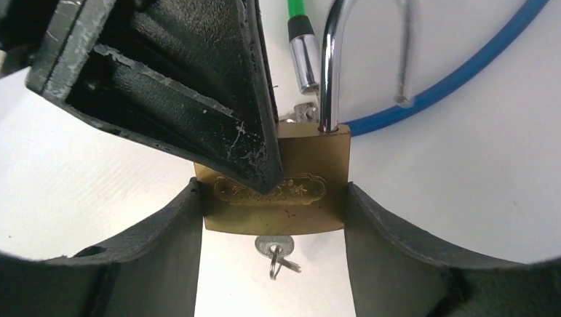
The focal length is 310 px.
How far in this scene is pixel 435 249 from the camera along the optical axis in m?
0.075

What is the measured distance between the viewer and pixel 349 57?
24.0cm

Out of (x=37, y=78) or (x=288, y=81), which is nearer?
(x=37, y=78)

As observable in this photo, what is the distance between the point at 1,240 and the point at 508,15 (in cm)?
44.6

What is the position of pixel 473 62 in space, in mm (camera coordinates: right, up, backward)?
(137, 69, -220)

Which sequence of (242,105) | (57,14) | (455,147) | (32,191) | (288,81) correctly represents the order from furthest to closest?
(32,191) → (288,81) → (455,147) → (242,105) → (57,14)

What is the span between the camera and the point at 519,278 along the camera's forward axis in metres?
0.043

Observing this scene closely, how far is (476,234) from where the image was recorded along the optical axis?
21.1 centimetres

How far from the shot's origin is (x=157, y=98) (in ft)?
0.336

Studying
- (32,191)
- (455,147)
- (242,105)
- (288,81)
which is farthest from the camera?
(32,191)

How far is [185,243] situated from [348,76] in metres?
0.182

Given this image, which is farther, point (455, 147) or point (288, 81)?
point (288, 81)

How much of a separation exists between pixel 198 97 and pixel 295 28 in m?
0.154

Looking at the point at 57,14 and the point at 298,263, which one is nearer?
the point at 57,14

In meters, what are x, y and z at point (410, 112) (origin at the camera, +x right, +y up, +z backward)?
(0.092, 0.033, -0.222)

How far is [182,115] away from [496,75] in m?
0.224

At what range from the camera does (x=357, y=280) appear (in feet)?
0.381

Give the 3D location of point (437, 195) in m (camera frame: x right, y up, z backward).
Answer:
(0.109, -0.026, -0.218)

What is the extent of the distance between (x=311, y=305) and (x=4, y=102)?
326 mm

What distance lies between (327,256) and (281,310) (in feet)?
0.166

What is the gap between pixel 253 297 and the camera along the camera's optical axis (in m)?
0.229

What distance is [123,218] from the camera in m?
0.254

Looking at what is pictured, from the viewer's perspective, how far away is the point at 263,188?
0.123m
